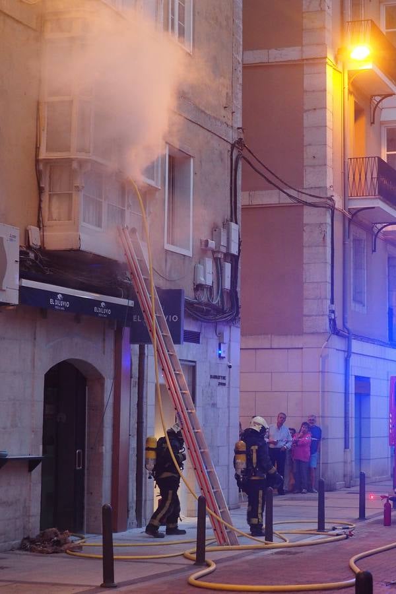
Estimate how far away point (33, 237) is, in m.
13.352
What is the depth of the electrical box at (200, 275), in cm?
1750.0
